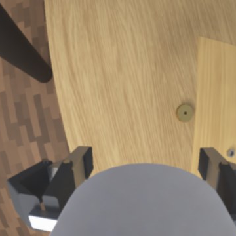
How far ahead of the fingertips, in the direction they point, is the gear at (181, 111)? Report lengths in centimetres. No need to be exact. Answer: 23 centimetres
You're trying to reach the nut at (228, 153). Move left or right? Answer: Right
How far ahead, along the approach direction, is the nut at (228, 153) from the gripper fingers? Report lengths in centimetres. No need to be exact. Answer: 24 centimetres
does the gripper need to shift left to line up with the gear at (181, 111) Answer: Nope
